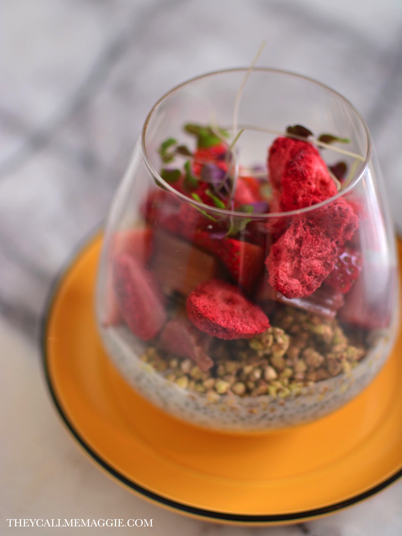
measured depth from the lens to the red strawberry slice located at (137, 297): 23.9 cm
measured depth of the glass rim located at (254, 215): 21.0 cm
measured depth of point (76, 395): 27.1 cm
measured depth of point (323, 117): 26.4 cm
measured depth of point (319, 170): 22.4 cm
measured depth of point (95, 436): 25.8 cm
